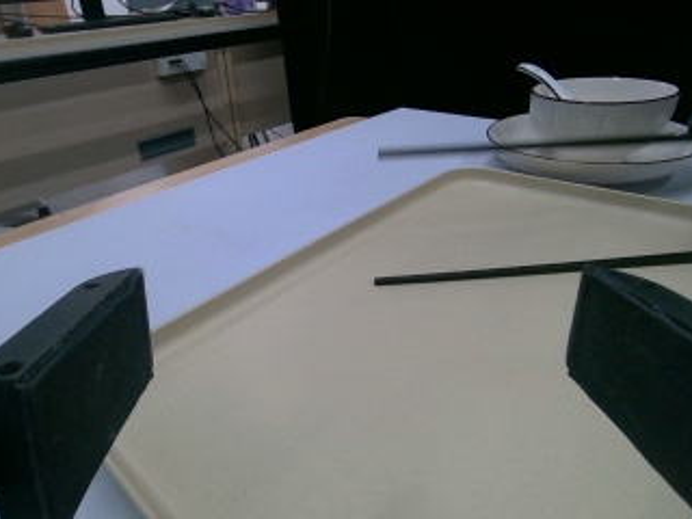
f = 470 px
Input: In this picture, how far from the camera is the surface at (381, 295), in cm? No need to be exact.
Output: 29 cm
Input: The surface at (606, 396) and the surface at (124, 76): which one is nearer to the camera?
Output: the surface at (606, 396)
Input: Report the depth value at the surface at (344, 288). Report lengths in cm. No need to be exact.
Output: 30 cm
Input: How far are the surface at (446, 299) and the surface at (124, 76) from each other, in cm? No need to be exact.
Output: 135 cm
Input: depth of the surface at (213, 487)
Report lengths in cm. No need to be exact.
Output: 18 cm
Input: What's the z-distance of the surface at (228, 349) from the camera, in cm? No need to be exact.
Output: 25 cm
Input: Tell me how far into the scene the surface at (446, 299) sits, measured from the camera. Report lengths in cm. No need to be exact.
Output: 28 cm
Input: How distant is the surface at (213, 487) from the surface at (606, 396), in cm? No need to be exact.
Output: 15 cm
